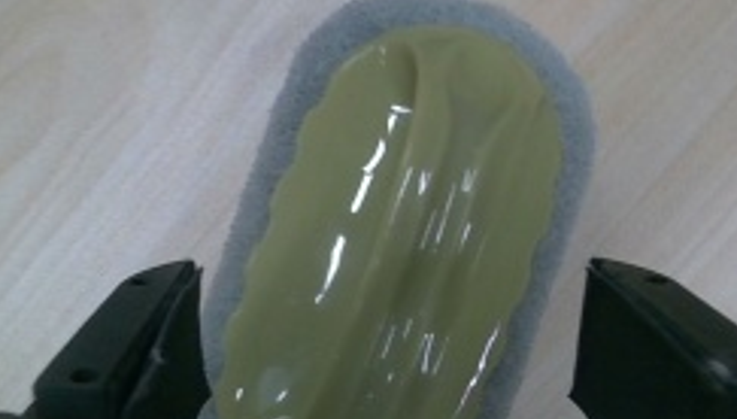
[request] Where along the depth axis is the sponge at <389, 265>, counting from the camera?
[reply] Looks like 130 mm.
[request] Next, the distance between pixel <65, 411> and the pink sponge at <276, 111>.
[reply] I don't see the pink sponge anywhere in the frame.
